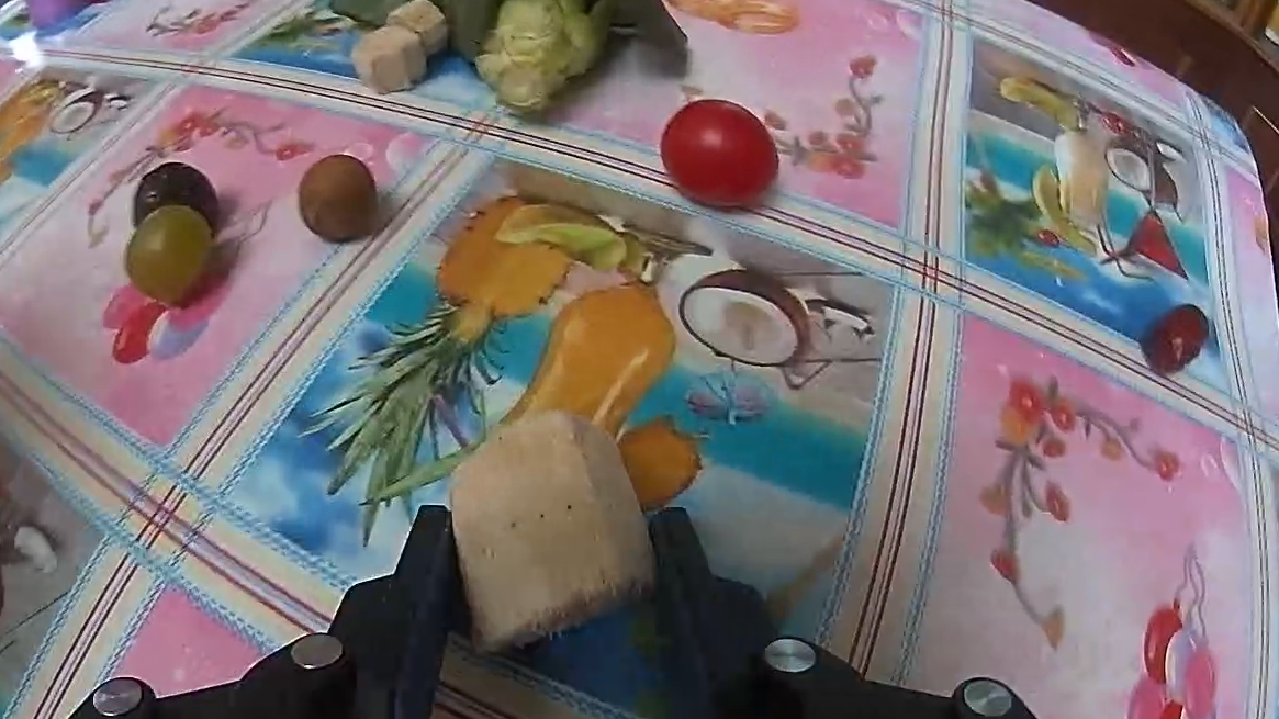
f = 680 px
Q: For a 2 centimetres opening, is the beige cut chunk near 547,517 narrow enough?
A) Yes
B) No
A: B)
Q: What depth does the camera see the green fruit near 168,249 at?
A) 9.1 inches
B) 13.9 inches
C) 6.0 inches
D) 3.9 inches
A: C)
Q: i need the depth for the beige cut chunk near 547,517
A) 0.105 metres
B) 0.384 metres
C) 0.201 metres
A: A)
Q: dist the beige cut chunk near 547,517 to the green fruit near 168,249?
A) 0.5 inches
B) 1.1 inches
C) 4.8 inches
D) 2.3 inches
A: C)
